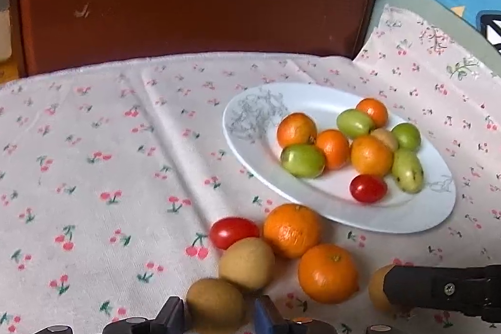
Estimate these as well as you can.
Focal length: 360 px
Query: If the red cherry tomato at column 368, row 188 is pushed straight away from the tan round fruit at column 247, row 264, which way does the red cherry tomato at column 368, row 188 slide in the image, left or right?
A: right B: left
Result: A: right
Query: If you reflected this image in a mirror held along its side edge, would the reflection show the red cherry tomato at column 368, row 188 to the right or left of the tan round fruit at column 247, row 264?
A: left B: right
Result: A: left
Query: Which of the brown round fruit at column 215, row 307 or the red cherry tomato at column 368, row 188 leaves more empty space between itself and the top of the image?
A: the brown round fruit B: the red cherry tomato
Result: A: the brown round fruit
